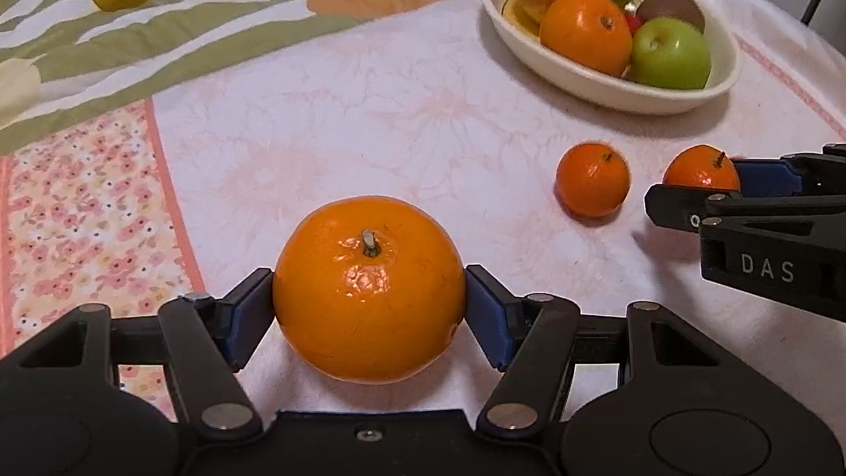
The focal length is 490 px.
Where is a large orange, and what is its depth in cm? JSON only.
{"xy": [369, 277], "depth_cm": 12.5}
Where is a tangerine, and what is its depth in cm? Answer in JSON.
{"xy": [585, 28], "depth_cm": 24.3}
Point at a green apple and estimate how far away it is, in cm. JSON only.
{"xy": [671, 52], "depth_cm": 23.6}
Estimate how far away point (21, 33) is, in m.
0.688
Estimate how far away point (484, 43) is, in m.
0.315
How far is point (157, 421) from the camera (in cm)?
5.7
